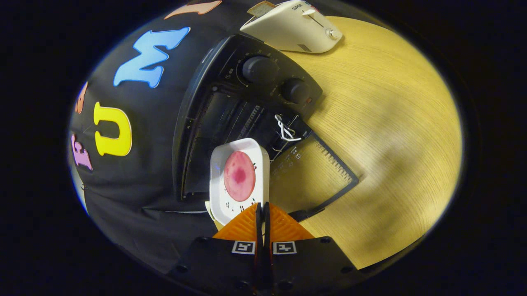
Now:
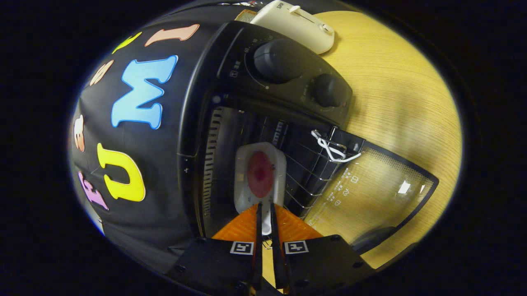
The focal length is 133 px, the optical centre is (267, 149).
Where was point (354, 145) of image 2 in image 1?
[304, 132]
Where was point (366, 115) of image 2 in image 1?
[327, 113]
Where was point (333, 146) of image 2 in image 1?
[286, 129]
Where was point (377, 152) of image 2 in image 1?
[321, 142]
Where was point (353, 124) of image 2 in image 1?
[315, 116]
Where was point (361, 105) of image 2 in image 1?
[327, 104]
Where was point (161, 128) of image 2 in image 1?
[158, 87]
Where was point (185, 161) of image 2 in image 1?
[188, 123]
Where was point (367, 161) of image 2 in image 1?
[312, 146]
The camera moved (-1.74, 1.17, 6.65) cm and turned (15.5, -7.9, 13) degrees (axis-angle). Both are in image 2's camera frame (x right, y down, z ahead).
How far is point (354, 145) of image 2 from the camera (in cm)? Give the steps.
Match in image 1: (304, 132)
Lens distortion: too large to triangulate
Depth ≈ 12.2 cm
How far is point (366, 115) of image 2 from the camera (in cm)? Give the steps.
Match in image 1: (327, 113)
Lens distortion: too large to triangulate
Depth ≈ 13.6 cm
